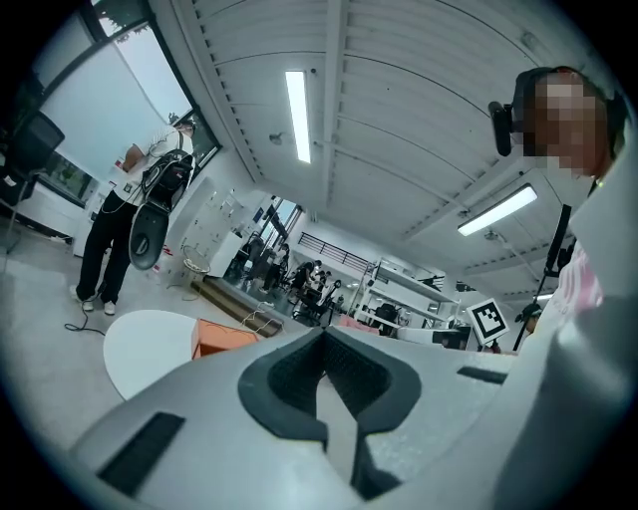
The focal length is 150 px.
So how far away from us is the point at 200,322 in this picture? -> 0.43 meters
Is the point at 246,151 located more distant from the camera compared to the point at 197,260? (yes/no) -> Yes
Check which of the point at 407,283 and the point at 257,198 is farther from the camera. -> The point at 257,198
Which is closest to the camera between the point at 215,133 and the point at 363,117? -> The point at 363,117
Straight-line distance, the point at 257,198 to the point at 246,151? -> 1.51 meters
